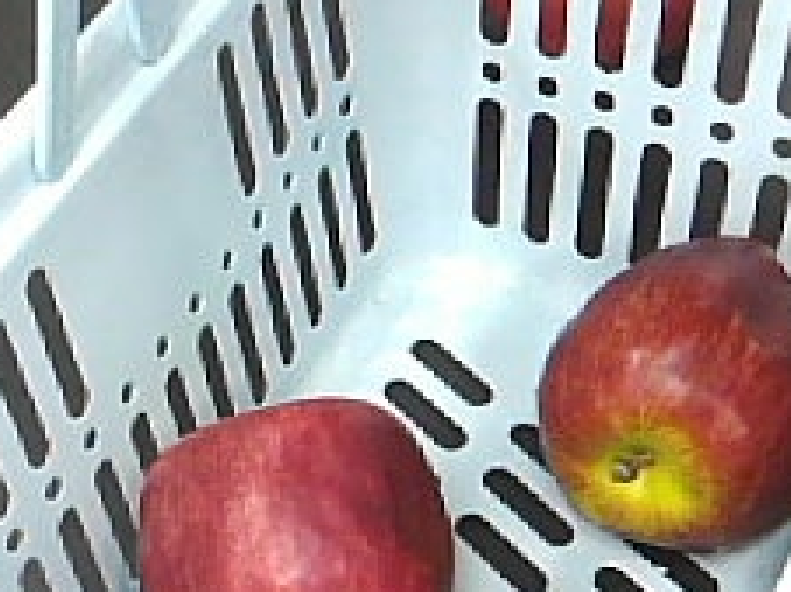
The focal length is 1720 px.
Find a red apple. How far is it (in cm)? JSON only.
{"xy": [691, 376], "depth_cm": 40.8}
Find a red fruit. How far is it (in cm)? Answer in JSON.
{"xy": [295, 551], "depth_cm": 39.1}
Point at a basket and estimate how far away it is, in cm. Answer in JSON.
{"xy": [309, 166], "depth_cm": 45.2}
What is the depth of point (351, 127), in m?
0.460
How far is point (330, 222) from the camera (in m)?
0.511
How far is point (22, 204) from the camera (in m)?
0.365
